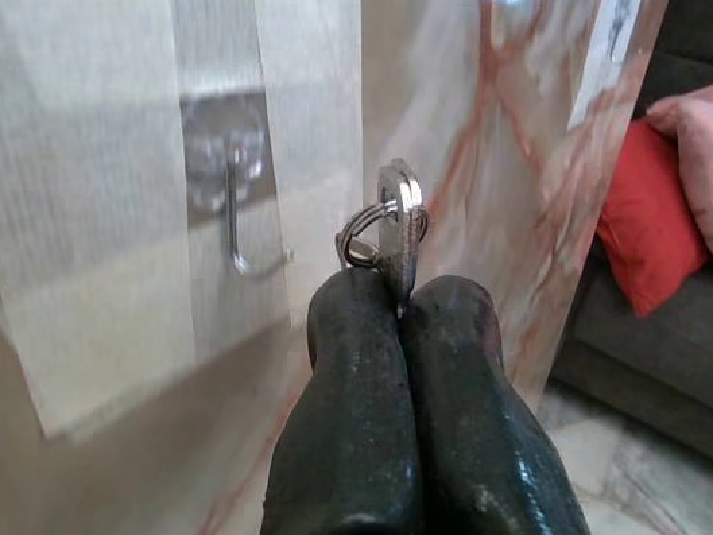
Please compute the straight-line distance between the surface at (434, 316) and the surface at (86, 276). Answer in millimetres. Roughly 57 millimetres.
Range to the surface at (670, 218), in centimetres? The surface at (670, 218) sits about 96 centimetres away.
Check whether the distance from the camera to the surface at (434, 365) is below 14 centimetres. yes
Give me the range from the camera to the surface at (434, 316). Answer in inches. Around 3 inches.
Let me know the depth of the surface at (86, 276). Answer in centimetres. The depth is 9 centimetres.
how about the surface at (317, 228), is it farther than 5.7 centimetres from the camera yes
